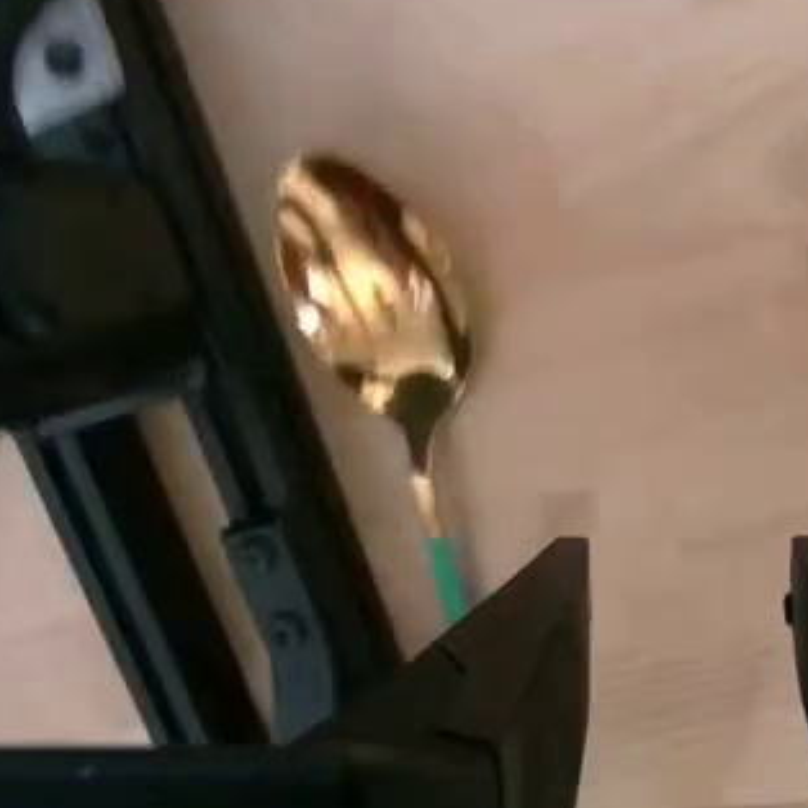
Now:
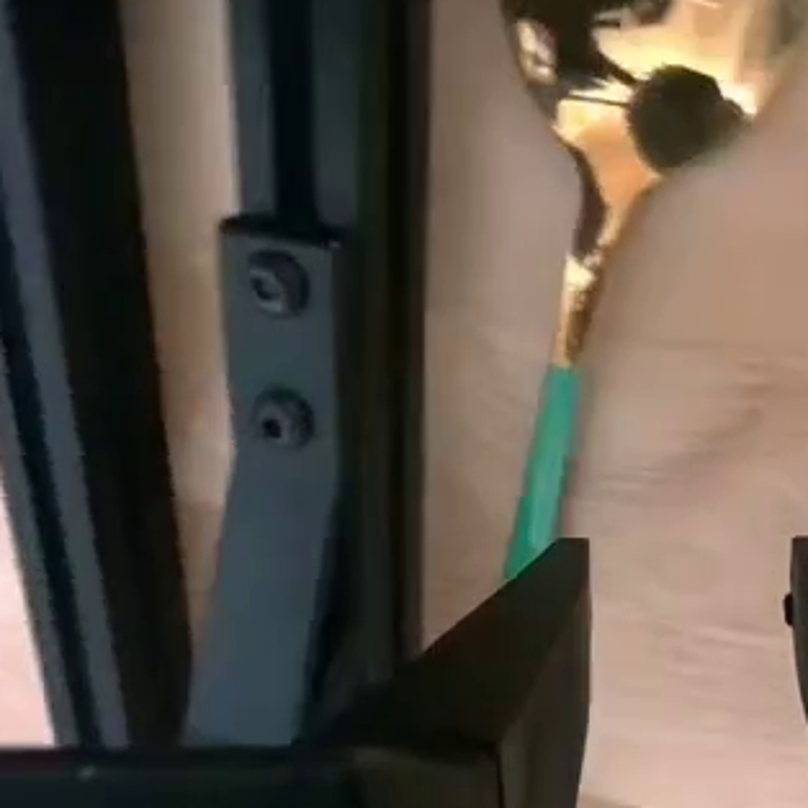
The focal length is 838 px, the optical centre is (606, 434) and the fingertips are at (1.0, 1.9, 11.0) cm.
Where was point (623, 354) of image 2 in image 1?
[469, 522]
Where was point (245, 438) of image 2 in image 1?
[272, 648]
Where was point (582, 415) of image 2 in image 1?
[461, 563]
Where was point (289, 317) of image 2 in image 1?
[271, 569]
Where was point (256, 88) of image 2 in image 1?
[217, 456]
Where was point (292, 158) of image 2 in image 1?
[247, 484]
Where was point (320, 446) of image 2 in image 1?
[313, 638]
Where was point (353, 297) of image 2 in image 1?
[299, 544]
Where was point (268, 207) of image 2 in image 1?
[244, 514]
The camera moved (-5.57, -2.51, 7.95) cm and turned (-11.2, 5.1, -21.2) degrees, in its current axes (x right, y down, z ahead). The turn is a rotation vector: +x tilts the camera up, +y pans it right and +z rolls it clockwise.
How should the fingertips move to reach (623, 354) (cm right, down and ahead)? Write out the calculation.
In image 1: (469, 522)
Lens distortion: small
Without the rotation = (469, 522) rotated by (11.2, -5.1, 21.2) degrees = (399, 290)
Shift in x = 399 - 623 = -224 px
Pixels from centre = 399 - 606 = -207 px
Depth = (focal length · move right - pixels from centre · move ahead) / shift = (838 · (-5.57) - (-207) · 7.95) / (-224) = (-4667.66 - (-1645.65)) / (-224) = -3022.01 / (-224) = 13.5 cm
Right of the camera = (x - centre x) · depth / focal length = (623 - 606) · 13.5 / 838 = 0.3 cm
Down from the camera = (y - centre y) · depth / focal length = (354 - 434) · 13.5 / 838 = -1.3 cm
From the fingertips = (right, down, depth) - fingertips = (0.3, -1.3, 13.5) - (1.0, 1.9, 11.0) = (-0.7, -3.2, 2.5) cm
If I closed now, would that point be between the fingertips? no
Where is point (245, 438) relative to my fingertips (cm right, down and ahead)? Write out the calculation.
In image 1: (272, 648)
Lens distortion: small
Without the rotation = (272, 648) rotated by (11.2, -5.1, 21.2) degrees = (163, 338)
Shift in y = 338 - 438 = -100 px
Pixels from centre = 338 - 434 = -96 px
Depth = (focal length · move down - pixels from centre · move ahead) / shift = (838 · (-2.51) - (-96) · 7.95) / (-100) = (-2103.38 - (-763.2)) / (-100) = -1340.18 / (-100) = 13.4 cm
Right of the camera = (x - centre x) · depth / focal length = (245 - 606) · 13.4 / 838 = -5.8 cm
Down from the camera = (y - centre y) · depth / focal length = (438 - 434) · 13.4 / 838 = 0.1 cm
From the fingertips = (right, down, depth) - fingertips = (-5.8, 0.1, 13.4) - (1.0, 1.9, 11.0) = (-6.8, -1.8, 2.4) cm
If I closed now, would that point be between the fingertips? no
